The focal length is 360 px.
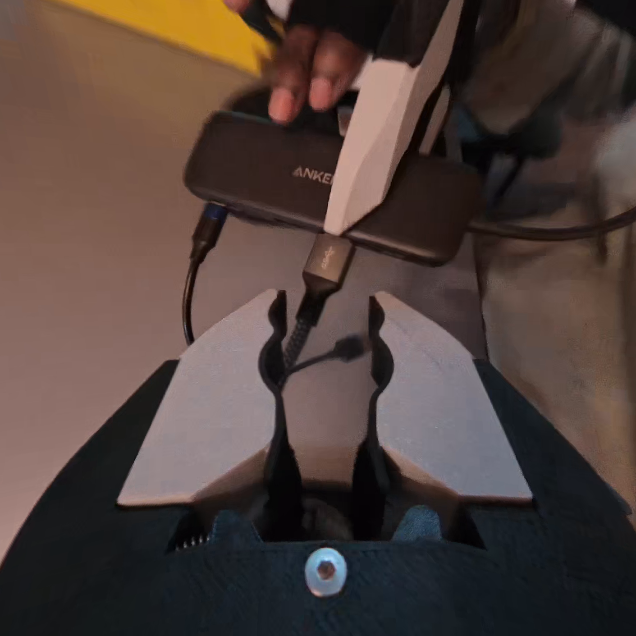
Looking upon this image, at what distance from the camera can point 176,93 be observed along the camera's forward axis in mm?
330

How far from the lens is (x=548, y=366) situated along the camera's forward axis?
20.5cm

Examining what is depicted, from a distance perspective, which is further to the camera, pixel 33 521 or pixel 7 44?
pixel 7 44

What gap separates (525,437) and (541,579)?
1.04 inches

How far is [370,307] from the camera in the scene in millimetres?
143

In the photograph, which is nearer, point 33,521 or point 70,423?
point 33,521

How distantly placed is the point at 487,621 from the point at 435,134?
18.3 centimetres

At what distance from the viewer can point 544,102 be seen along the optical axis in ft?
0.835

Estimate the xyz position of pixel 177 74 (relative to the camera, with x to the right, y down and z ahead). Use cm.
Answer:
(-12.5, -22.1, 33.7)

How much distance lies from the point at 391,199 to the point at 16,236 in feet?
0.981

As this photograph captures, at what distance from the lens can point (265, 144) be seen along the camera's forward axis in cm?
15.1

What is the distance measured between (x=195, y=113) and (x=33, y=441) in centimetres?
28.0

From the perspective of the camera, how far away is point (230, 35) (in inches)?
12.01

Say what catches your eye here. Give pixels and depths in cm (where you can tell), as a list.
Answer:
- braided cable (295, 334)
- flat dark grey USB hub (318, 180): 14.2 cm
- grey USB-A plug (325, 264): 13.8 cm

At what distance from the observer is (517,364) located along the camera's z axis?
216 millimetres

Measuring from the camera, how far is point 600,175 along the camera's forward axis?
222 millimetres

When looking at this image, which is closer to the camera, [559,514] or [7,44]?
[559,514]

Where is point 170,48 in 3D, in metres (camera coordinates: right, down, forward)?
(-0.137, -0.252, 0.349)
